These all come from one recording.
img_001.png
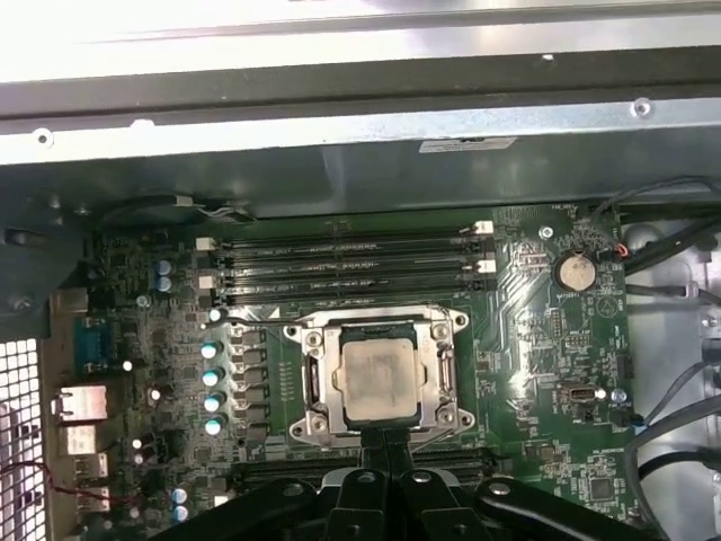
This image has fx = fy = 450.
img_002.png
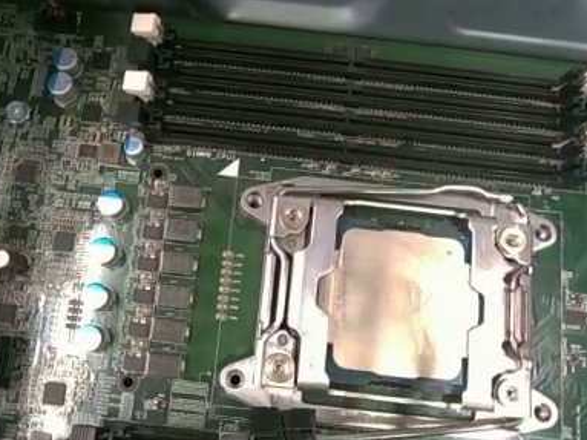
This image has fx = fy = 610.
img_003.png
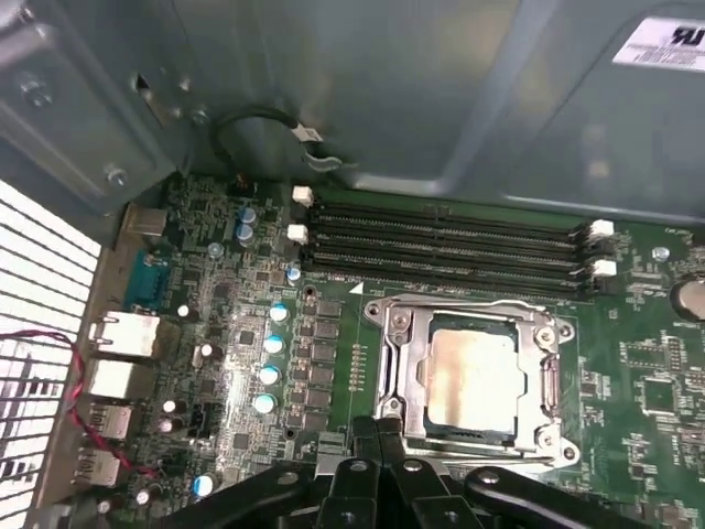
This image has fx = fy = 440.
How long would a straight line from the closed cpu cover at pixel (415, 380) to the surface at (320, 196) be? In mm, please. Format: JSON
{"result_mm": 100}
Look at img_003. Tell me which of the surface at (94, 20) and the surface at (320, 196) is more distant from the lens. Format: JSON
{"result": "surface at (320, 196)"}
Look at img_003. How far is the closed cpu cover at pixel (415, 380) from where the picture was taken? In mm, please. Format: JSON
{"result_mm": 198}
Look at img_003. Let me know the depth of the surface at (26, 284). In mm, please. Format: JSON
{"result_mm": 140}
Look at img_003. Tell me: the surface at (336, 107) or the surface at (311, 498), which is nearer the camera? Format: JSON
{"result": "surface at (311, 498)"}
